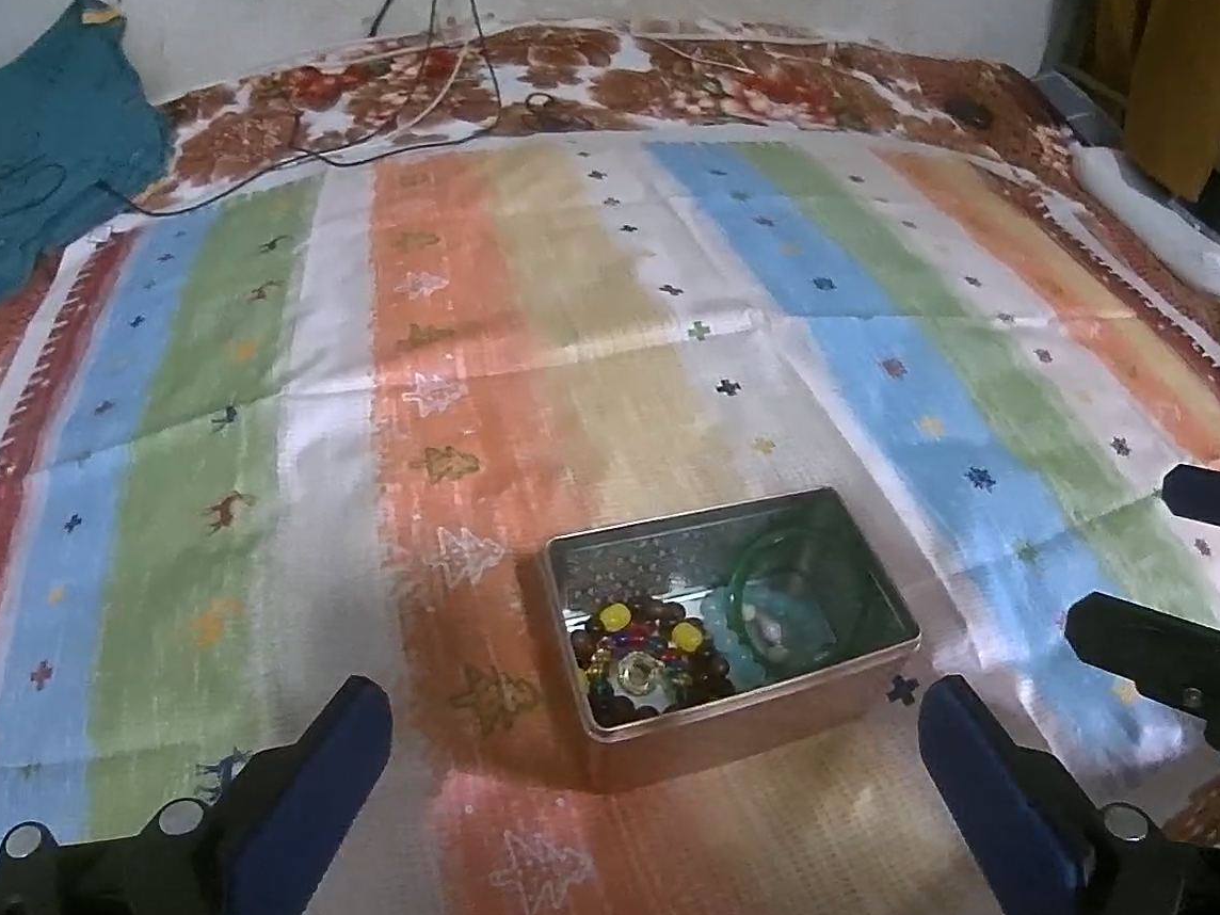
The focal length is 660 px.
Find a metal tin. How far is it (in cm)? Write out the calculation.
Location: (669, 557)
Endpoints: (708, 510), (761, 750)
Size in pixels = √((761 − 708)² + (750 − 510)²) = 246 px
True size ≈ 10.8 cm
Depth = focal length × true size ÷ size in pixels = 660 × 10.8 ÷ 246 = 29.0 cm
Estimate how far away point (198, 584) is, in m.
0.293
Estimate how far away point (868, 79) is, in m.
0.906
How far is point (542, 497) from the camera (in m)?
0.363
